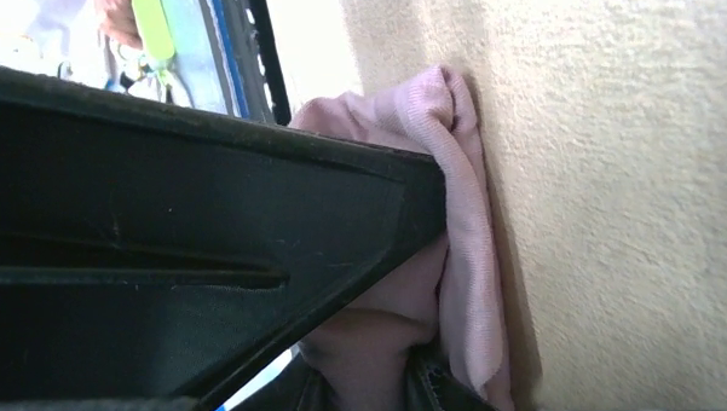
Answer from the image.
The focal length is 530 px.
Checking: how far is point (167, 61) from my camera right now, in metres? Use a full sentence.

The distance from the camera to point (167, 61) is 0.617 m.

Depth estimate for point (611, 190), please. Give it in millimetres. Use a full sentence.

The depth of point (611, 190) is 67 mm.

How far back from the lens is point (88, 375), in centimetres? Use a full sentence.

Point (88, 375) is at a depth of 7.9 cm.

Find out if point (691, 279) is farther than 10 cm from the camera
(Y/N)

N

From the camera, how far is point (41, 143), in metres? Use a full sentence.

Point (41, 143) appears at a camera distance of 0.066 m.

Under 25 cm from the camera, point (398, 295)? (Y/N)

Y

